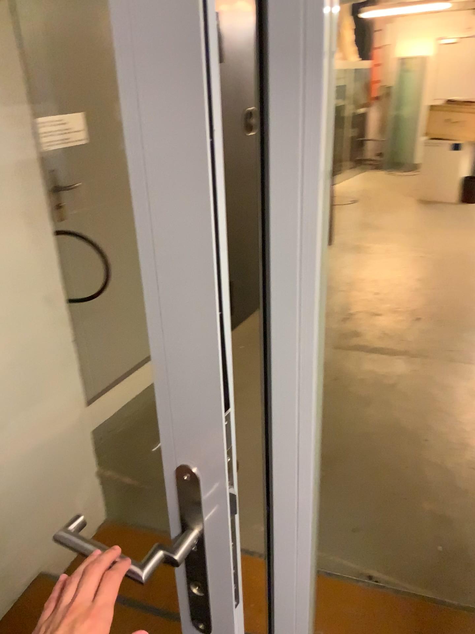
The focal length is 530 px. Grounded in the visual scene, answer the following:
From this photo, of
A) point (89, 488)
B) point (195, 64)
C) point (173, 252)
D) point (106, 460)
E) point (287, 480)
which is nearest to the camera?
point (195, 64)

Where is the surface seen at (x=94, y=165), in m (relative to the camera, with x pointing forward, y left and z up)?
(2.51, 0.68, 0.69)

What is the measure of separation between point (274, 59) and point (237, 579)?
624 mm

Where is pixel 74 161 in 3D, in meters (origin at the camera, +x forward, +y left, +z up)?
(2.46, 0.76, 0.70)

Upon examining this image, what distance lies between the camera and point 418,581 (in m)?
2.06

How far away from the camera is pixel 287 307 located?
2.12ft

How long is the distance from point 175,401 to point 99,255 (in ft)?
7.09

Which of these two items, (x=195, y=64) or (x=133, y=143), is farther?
(x=133, y=143)

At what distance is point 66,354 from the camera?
1.91 metres

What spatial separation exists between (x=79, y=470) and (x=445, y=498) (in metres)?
1.66

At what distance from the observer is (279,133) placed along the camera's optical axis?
56 centimetres

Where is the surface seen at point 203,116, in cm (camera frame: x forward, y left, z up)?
(44, 3, 16)

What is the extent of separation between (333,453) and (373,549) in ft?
1.80

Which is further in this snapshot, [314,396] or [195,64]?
[314,396]

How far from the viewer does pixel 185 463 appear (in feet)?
2.02

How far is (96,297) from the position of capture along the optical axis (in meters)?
2.69

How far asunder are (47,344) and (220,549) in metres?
1.32

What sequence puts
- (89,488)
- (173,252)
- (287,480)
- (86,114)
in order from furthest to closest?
(86,114) → (89,488) → (287,480) → (173,252)

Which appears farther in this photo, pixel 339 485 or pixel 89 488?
pixel 339 485

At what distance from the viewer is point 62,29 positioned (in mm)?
2195

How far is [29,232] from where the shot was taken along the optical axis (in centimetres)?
167

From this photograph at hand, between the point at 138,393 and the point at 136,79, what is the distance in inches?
108

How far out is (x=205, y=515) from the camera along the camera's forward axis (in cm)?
64
